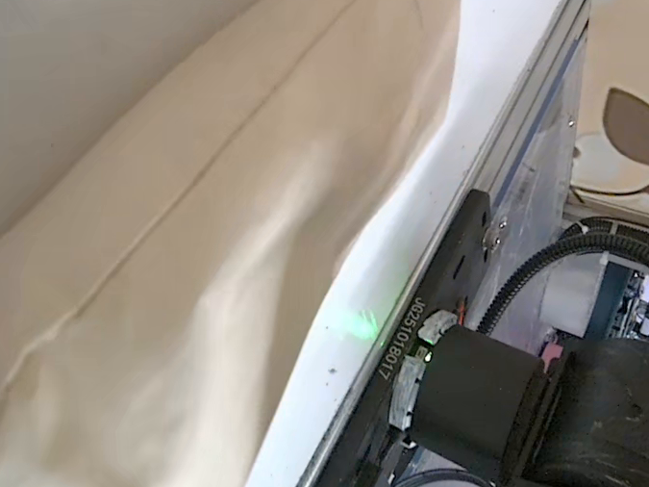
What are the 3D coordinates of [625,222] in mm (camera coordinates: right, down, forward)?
(305, -20, 641)

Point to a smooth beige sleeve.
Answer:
(203, 261)

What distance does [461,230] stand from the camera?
34.4 cm

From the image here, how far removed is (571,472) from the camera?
266mm

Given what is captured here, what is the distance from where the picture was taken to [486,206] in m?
0.367

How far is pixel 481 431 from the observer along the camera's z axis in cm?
29.9

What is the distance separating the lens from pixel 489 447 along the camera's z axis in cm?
29.6

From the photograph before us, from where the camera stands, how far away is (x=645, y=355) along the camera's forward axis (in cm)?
28.6

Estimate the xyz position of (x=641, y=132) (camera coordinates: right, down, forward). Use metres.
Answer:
(0.277, -0.091, 0.551)

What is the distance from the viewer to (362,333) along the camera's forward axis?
11.38 inches

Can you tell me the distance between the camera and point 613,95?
21.22 inches

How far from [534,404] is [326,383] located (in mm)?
101

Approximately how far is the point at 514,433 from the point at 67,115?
24.0 centimetres
